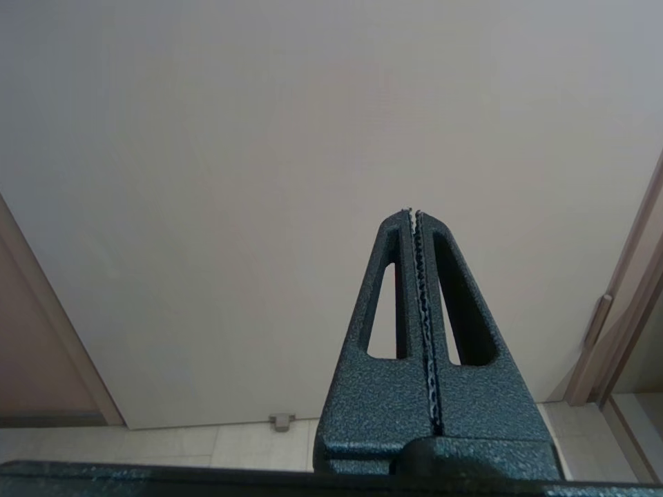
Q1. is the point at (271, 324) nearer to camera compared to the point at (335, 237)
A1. nope

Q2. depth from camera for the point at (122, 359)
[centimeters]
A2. 82.3 cm

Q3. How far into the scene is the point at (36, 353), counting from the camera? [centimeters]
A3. 86.0 cm

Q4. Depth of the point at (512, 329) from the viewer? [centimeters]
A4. 77.6 cm

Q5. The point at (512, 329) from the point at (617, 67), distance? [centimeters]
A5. 46.1 cm

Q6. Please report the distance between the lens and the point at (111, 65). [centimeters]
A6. 53.1 cm

